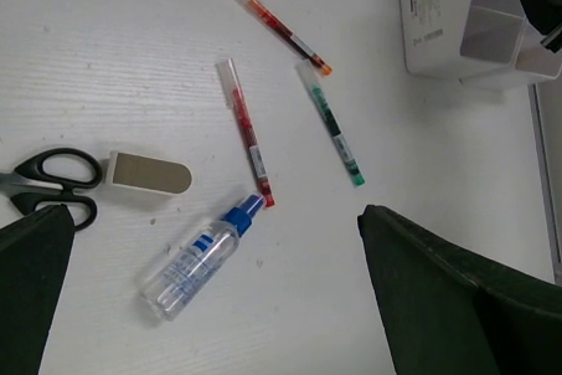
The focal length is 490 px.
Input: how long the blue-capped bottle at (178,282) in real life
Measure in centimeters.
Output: Around 13.0cm long.
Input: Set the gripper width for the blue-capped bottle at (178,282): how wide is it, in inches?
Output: Around 1.2in across.
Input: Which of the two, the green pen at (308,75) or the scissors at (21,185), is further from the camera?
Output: The green pen is further away.
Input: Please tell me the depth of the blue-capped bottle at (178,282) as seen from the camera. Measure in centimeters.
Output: I'd say 38.1cm.
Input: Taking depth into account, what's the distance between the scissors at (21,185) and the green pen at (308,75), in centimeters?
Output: About 29.0cm, straight-line.
